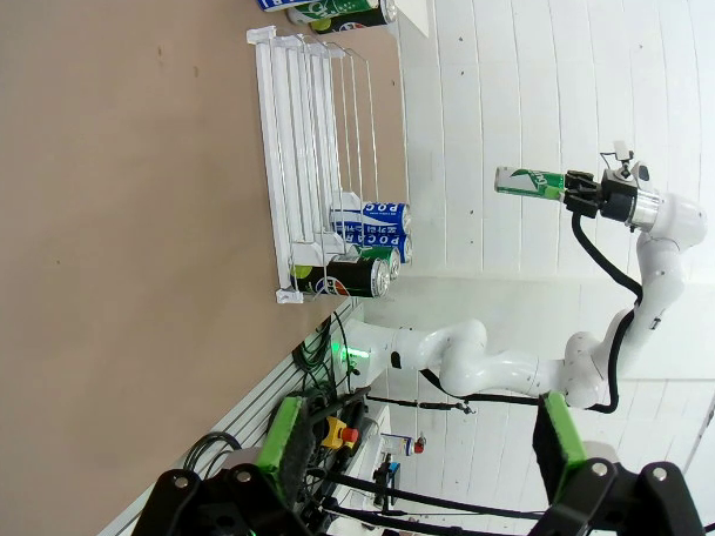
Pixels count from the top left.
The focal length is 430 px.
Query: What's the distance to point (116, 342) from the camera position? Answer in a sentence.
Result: Seen from the camera, point (116, 342) lies at a depth of 0.342 m.
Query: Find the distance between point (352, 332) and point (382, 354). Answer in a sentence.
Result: The distance of point (352, 332) from point (382, 354) is about 0.105 m.
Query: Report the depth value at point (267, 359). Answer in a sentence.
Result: From the lens, point (267, 359) is about 0.582 m away.
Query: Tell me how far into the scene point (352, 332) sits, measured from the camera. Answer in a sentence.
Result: The range from the camera to point (352, 332) is 1.170 m.
